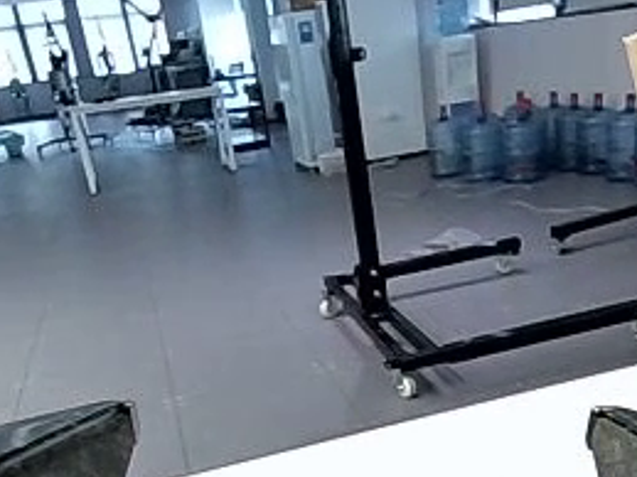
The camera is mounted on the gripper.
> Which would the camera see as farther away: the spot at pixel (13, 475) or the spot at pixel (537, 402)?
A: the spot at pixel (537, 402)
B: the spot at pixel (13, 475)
A
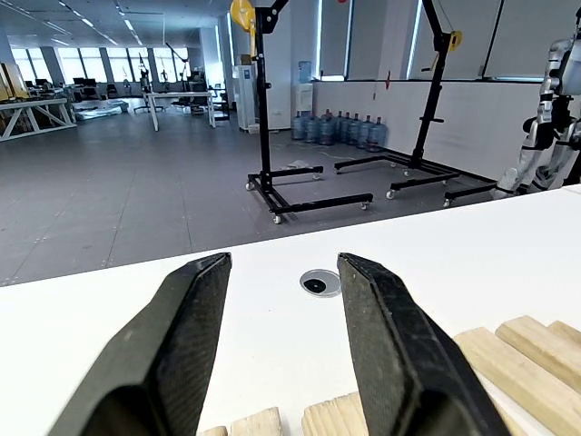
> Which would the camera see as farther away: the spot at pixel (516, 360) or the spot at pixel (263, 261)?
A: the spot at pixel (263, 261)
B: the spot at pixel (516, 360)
A
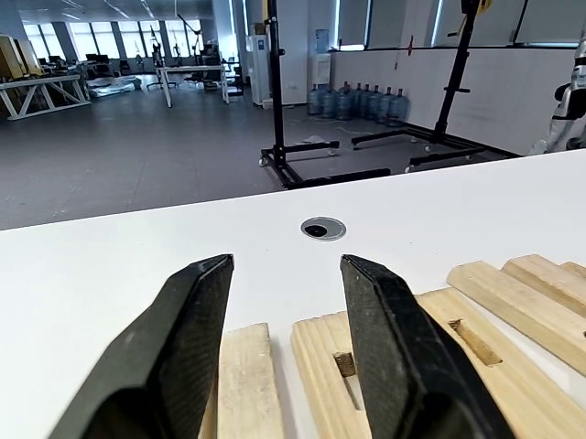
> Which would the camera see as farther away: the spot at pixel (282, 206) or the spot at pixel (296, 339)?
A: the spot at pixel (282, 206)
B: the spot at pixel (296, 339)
A
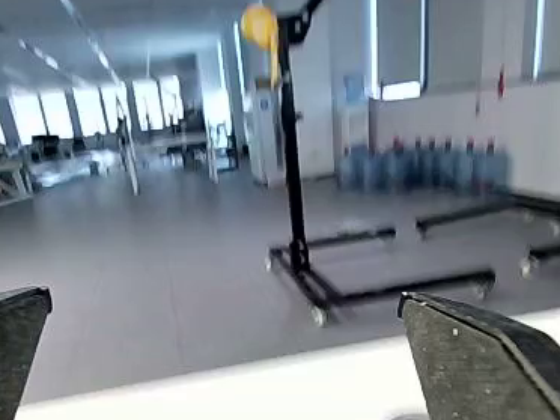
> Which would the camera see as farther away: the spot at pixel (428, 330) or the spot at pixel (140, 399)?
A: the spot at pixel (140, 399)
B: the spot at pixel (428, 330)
A
